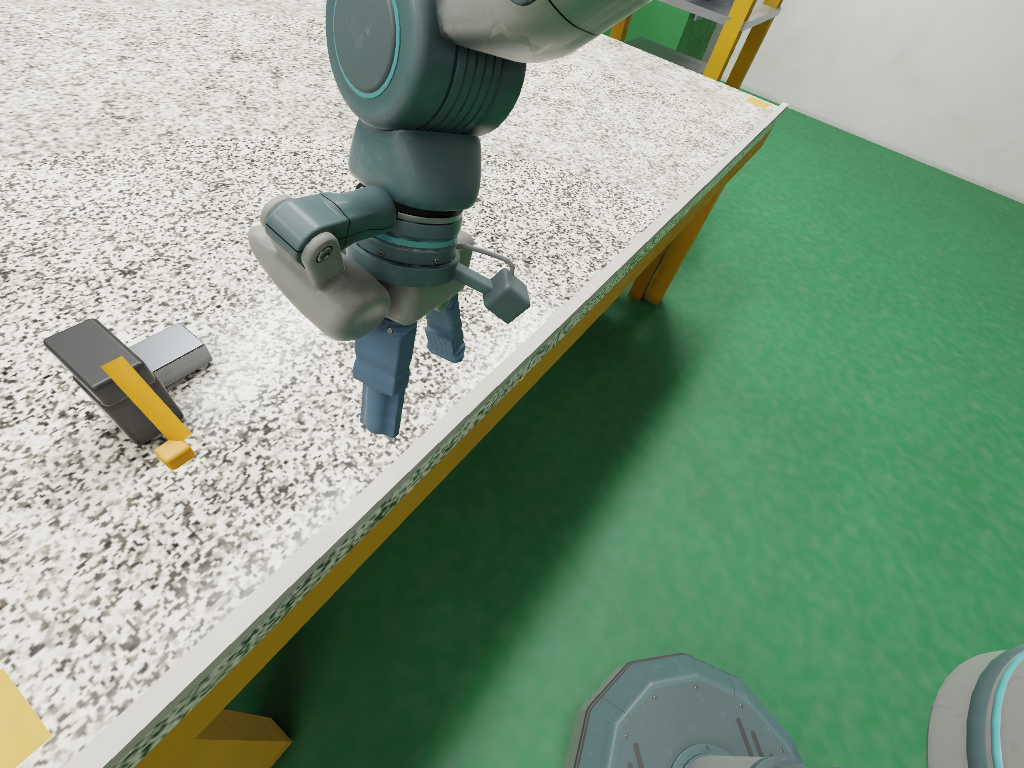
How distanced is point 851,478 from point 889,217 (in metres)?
2.497

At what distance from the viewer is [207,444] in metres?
0.485

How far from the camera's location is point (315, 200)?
0.204 metres

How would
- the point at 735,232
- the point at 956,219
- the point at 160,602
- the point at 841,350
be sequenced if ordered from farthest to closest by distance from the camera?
1. the point at 956,219
2. the point at 735,232
3. the point at 841,350
4. the point at 160,602

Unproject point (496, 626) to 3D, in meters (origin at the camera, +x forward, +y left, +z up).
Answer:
(1.195, 0.040, -0.633)

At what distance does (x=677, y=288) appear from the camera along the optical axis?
2243 millimetres

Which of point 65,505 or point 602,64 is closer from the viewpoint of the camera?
point 65,505

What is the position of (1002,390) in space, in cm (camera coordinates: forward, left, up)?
(217.6, -233.0, -3.1)

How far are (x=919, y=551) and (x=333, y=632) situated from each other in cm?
186.7

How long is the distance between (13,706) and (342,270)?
42.3cm

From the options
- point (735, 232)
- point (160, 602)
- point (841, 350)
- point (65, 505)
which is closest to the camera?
point (160, 602)

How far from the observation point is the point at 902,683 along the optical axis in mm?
1278

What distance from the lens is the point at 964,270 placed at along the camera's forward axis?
2867 millimetres

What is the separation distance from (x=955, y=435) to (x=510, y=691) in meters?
2.111

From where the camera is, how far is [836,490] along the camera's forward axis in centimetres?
165.0

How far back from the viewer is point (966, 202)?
3.576 metres

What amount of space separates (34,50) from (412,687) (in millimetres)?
1584

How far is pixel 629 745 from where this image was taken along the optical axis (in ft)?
3.026

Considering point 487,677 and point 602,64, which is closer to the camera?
point 487,677

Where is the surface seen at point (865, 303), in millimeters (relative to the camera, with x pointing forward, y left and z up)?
(2443, -1885, 429)

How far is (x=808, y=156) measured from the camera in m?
3.615

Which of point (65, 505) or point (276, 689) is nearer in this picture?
point (65, 505)

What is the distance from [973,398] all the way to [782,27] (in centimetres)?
370.9
